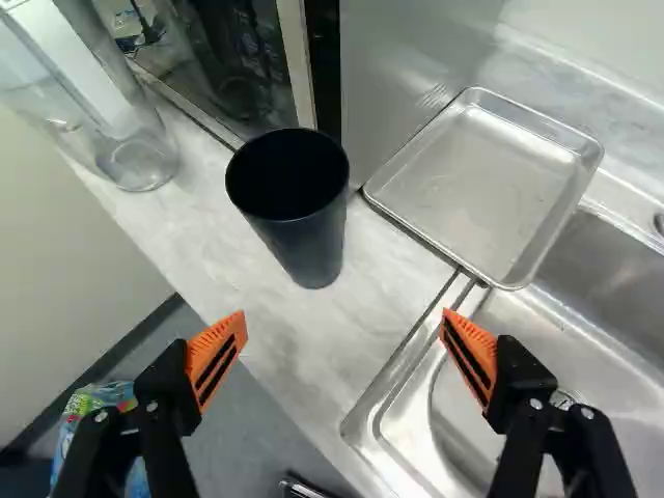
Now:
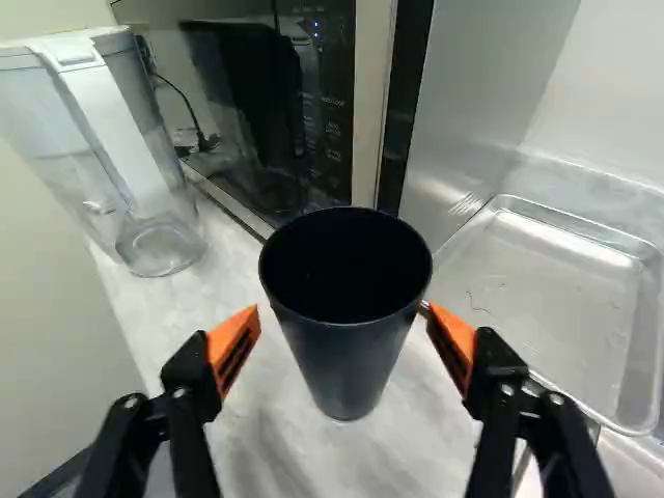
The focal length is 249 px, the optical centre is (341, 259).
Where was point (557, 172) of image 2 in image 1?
[529, 62]
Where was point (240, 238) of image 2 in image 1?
[212, 148]
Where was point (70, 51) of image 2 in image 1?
out of view
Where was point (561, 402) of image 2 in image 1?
on the gripper
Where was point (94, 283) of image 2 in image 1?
[83, 201]
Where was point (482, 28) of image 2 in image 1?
out of view
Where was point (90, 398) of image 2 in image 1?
[115, 300]
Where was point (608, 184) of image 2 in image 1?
[573, 76]
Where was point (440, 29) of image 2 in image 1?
out of view
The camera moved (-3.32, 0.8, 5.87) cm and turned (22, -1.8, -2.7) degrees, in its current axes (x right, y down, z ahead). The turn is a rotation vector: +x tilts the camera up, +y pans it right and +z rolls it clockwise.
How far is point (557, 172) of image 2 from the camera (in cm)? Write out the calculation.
Match in image 1: (529, 62)
Lens distortion: too large to triangulate
Depth ≈ 40.8 cm
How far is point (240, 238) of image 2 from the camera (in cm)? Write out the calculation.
Match in image 1: (212, 148)
Lens distortion: small
Corrected for the turn = (212, 148) rotated by (-22, 1.8, 2.7) degrees = (235, 246)
Disparity in y = 246 − 238 = 8 px, too small to triangulate
Depth ≈ 40.7 cm
